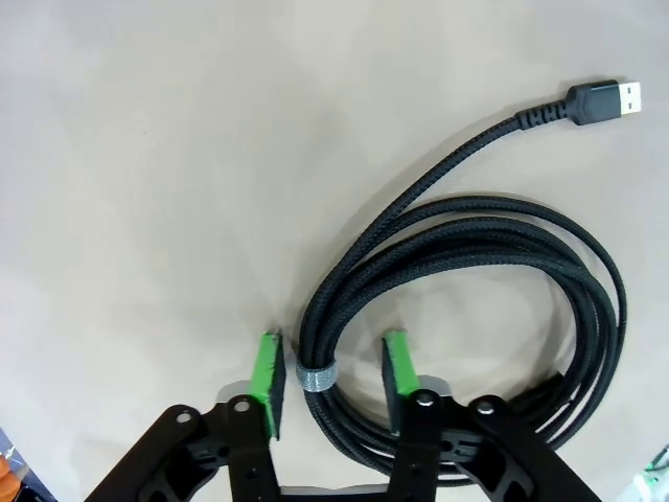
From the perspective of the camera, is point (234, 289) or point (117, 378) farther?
point (117, 378)

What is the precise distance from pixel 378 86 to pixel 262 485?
0.114 meters

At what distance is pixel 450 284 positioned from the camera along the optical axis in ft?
0.454

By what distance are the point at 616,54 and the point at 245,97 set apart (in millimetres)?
135

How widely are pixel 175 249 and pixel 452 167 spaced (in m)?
0.103

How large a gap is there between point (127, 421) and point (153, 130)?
0.166 m

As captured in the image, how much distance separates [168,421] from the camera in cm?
9.3

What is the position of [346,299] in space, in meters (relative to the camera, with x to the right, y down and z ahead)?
(0.005, 0.014, 0.131)

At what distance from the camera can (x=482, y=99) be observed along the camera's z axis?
109 millimetres

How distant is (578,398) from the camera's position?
15.0 cm

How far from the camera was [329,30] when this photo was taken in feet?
0.332

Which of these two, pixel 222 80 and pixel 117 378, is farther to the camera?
pixel 117 378

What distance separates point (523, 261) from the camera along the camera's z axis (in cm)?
11.7

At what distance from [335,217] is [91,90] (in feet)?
0.333

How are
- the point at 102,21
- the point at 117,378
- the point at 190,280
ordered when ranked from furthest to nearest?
1. the point at 117,378
2. the point at 190,280
3. the point at 102,21

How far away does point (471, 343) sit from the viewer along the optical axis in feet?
0.494

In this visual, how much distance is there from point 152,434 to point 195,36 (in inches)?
4.72

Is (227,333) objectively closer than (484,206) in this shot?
No

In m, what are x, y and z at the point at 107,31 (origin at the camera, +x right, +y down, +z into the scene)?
(-0.079, -0.079, 0.098)

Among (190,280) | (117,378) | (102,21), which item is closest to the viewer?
(102,21)

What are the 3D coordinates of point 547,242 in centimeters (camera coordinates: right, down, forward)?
(7.7, -0.6, 12.2)

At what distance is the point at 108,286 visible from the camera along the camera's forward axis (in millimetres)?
143

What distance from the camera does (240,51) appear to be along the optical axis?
0.104 metres
